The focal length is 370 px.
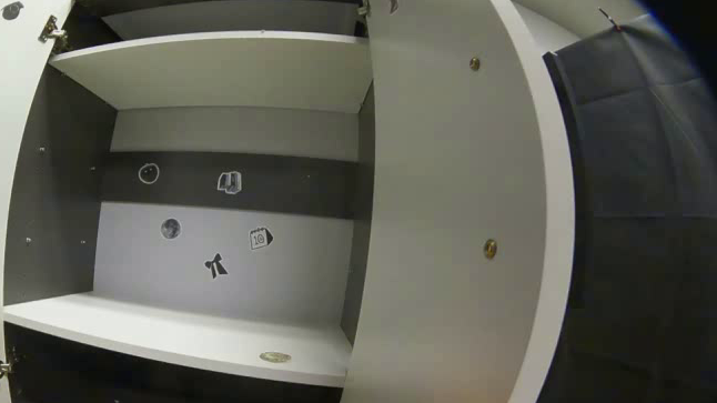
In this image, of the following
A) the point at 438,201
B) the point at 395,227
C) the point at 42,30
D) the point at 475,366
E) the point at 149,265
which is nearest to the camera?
the point at 475,366

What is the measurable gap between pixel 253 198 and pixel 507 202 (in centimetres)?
51.3

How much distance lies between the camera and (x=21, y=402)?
264 millimetres

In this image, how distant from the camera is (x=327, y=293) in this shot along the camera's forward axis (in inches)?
23.18

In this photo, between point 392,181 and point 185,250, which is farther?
point 185,250

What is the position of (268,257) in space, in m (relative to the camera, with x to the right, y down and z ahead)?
(-0.153, 0.107, 0.581)

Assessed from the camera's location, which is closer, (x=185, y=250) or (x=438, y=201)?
(x=438, y=201)

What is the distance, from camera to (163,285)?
538 millimetres

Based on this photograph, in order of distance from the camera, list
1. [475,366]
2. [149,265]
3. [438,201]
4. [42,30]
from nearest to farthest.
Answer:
1. [475,366]
2. [438,201]
3. [42,30]
4. [149,265]

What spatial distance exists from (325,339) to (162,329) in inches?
9.33

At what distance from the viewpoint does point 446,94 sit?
208mm

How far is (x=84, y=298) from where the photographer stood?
442mm

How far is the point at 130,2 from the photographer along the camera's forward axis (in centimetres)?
45.1

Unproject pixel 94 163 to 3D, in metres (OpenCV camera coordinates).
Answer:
(-0.468, -0.102, 0.520)

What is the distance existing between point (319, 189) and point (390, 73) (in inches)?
12.95

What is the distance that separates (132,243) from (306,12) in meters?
0.587

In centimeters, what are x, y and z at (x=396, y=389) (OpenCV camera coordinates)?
(3.6, 13.7, 21.0)

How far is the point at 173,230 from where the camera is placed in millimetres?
559

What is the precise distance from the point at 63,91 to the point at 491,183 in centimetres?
61.2

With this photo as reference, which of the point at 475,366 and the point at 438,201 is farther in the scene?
the point at 438,201

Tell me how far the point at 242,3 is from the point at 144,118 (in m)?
0.321

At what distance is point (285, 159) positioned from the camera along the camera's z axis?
61.7 cm

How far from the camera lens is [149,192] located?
1.850 feet
